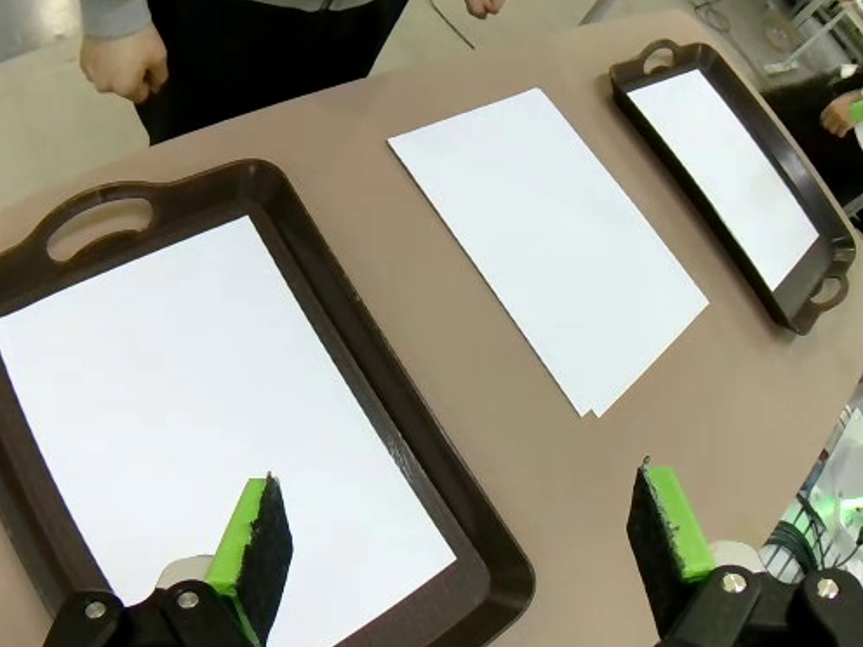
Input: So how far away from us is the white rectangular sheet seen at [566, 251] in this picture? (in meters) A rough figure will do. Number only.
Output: 0.58
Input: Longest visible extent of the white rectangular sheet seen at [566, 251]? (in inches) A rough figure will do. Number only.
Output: 12
